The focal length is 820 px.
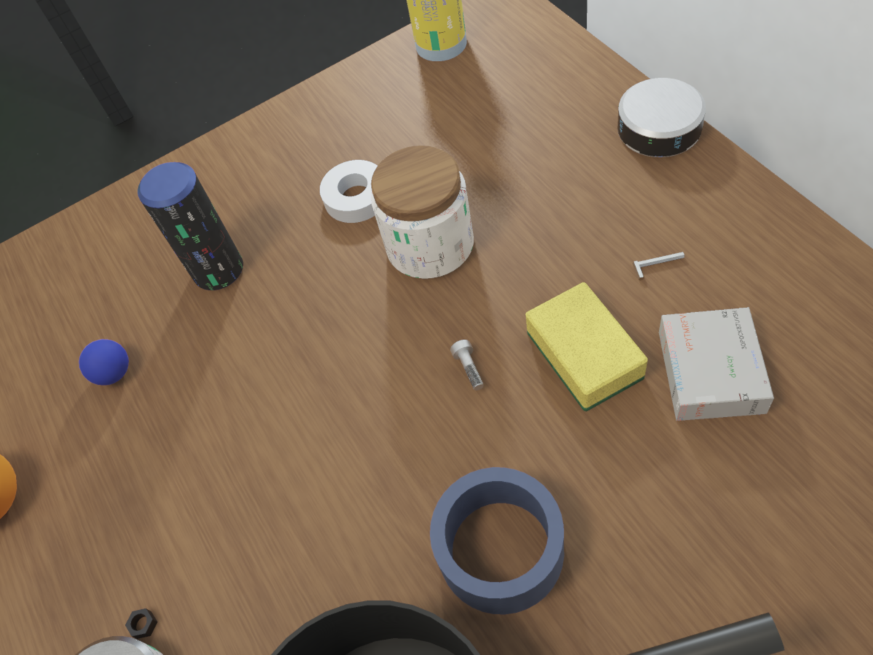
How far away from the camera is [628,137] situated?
0.829m

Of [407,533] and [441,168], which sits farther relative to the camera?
[441,168]

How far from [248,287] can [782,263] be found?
19.94 inches

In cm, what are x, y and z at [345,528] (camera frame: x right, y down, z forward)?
(-7.4, 16.4, 66.7)

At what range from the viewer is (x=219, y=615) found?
2.110 feet

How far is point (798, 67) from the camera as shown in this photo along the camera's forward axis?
0.887 metres

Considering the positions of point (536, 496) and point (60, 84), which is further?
point (60, 84)

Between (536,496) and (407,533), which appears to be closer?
(536,496)

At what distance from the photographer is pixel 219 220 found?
0.769 metres

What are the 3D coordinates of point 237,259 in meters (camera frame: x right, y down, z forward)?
(-0.197, -0.067, 0.809)

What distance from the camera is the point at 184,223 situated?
2.387ft

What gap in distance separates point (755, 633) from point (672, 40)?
2.621 feet

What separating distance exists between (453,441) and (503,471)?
8.1cm

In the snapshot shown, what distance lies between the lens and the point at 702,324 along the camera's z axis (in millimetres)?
689

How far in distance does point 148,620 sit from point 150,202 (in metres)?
0.344

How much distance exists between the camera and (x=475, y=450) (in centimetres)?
68.8

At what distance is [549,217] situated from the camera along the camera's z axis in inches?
31.87
